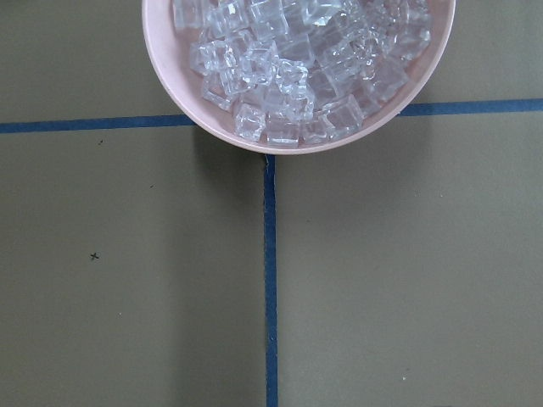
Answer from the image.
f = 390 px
Where along the depth axis is point 24,209, counting from the camera? Answer: It's roughly 380 mm from the lens.
I'd like the distance from the camera to point 46,363. Answer: 373 mm or so.
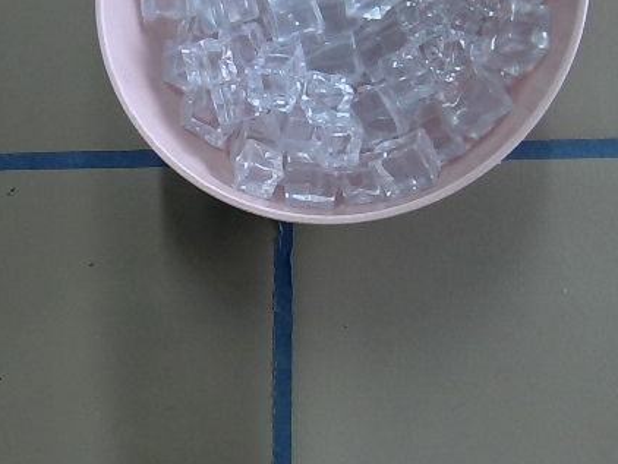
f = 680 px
Where along the depth axis is point 306,403, counting from the camera? Answer: It's roughly 365 mm from the lens.
I'd like the distance from the camera to point 19,82. Answer: 393 mm or so.
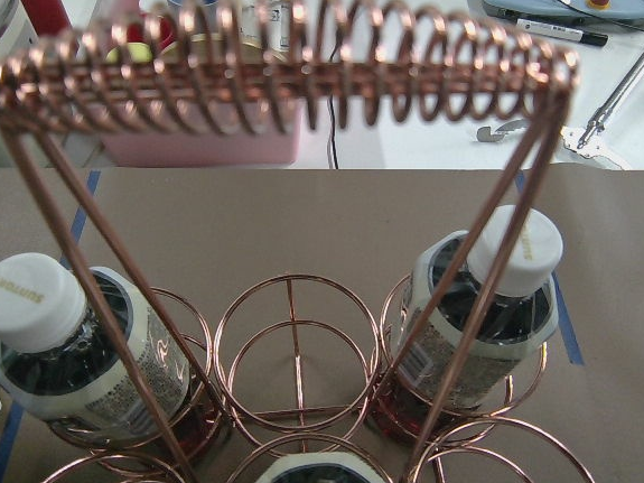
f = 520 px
Where along the depth axis is point 159,471, counting from the camera? Answer: It's roughly 291 mm from the lens.
I'd like the distance from the camera to point 400,148. Answer: 656 mm or so.
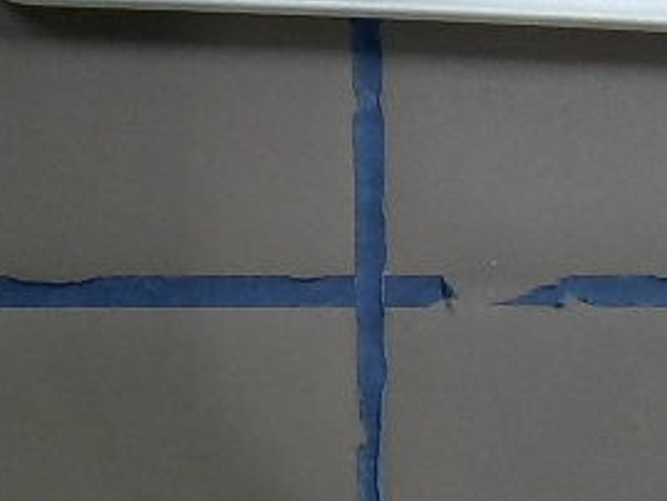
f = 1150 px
Where along the depth axis is point 442,172, counting from the camera? Answer: It's roughly 367 mm from the lens.
I'd like the distance from the camera to point 21,308. Answer: 355 mm or so.
